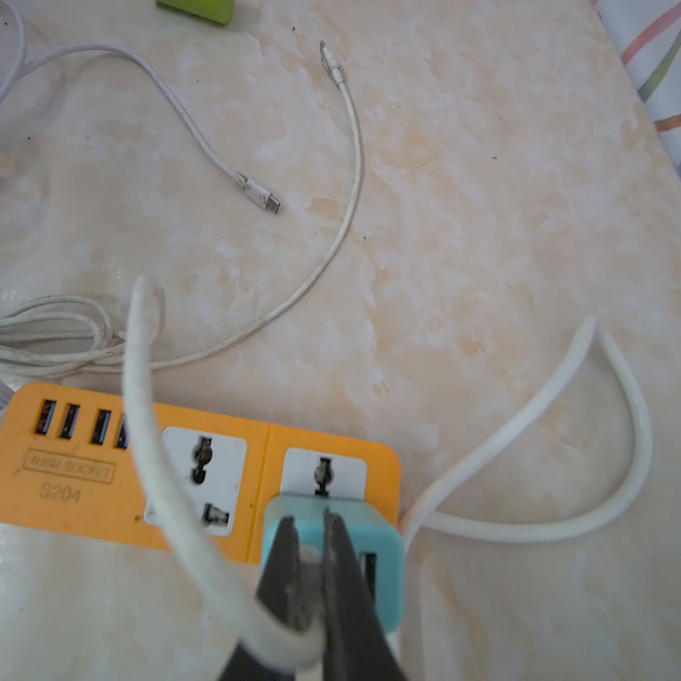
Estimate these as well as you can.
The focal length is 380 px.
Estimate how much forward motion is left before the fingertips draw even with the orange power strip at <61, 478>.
38 mm
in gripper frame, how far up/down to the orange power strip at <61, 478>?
down: 21 mm
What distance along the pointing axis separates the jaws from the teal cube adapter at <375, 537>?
10 mm
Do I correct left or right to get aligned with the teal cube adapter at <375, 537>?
right
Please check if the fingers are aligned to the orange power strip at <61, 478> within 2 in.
no
